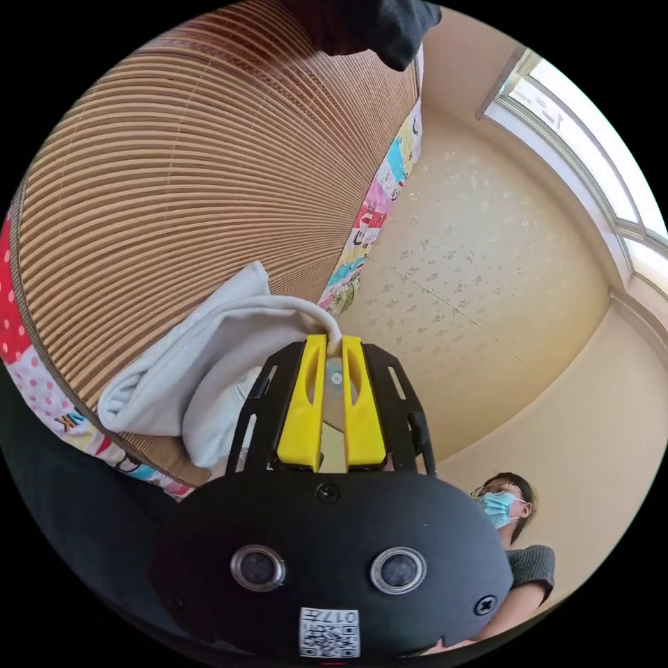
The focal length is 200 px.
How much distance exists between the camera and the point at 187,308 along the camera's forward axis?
0.663 ft

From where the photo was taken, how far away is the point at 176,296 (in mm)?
176

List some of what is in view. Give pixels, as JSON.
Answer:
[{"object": "mat", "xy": [174, 161]}, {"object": "shirt", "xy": [202, 362]}]

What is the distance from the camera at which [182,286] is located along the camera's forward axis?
17.9 centimetres

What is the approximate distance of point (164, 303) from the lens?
162 millimetres

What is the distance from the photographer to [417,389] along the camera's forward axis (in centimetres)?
198.0

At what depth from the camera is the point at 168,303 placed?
16.8cm
